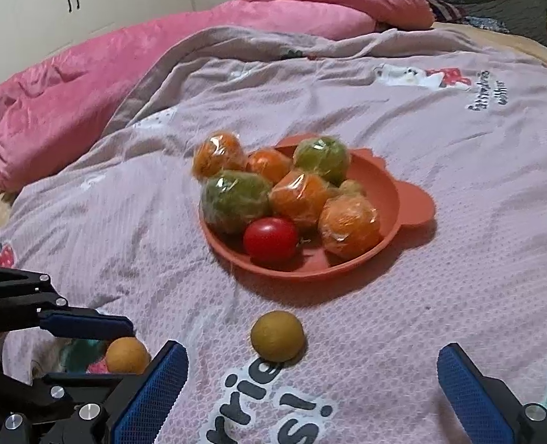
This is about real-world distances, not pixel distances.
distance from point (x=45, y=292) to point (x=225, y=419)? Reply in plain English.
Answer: The distance separating point (x=45, y=292) and point (x=225, y=419) is roughly 13.6 centimeters.
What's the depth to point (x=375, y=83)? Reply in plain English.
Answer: The image puts point (x=375, y=83) at a depth of 39.4 centimeters.
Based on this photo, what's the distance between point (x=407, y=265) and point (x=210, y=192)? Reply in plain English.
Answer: From point (x=407, y=265) to point (x=210, y=192) it is 12.9 centimeters.
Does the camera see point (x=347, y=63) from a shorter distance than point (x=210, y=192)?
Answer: no
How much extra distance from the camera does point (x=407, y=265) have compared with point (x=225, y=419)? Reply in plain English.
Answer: The range offset of point (x=407, y=265) beyond point (x=225, y=419) is 3.8 centimeters.
